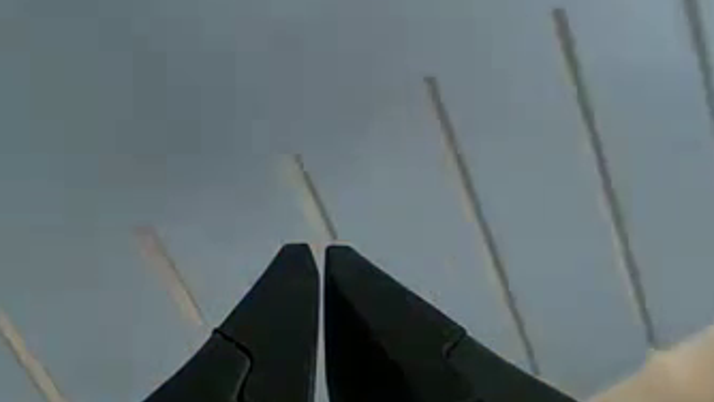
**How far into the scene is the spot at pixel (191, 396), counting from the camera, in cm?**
6.1

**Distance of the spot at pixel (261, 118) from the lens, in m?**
0.142

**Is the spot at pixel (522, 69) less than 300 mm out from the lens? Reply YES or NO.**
YES.

